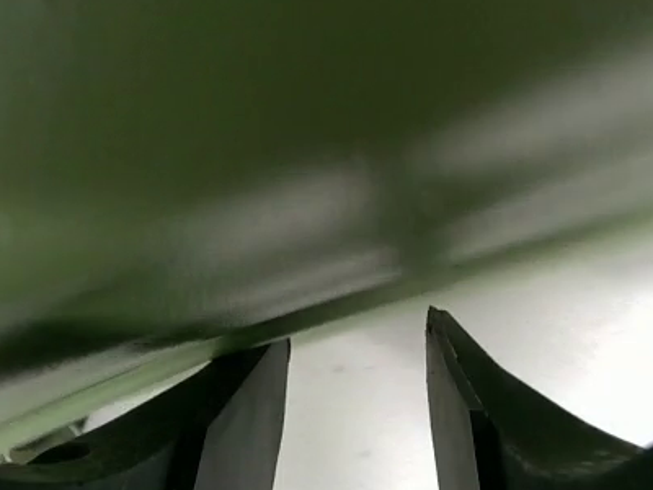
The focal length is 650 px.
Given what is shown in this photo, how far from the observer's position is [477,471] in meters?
0.069

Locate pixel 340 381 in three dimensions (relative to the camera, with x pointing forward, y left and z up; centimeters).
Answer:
(25.3, -0.6, -5.3)

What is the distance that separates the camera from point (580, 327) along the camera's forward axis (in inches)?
9.13

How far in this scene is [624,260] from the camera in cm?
23.0

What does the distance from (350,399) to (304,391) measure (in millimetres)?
19

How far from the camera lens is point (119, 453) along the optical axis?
74 mm

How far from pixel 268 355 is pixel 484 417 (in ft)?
0.162

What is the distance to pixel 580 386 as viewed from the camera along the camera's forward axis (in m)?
0.229

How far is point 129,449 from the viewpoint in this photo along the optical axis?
0.076 metres

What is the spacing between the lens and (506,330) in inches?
9.39

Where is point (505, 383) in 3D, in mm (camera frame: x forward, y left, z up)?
(98, -28, -21)

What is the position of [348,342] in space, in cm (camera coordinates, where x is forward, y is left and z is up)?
(25.4, -0.9, -3.8)

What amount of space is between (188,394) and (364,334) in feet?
0.524

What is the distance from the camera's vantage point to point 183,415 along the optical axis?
0.291ft

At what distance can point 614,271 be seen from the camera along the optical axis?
9.09 inches
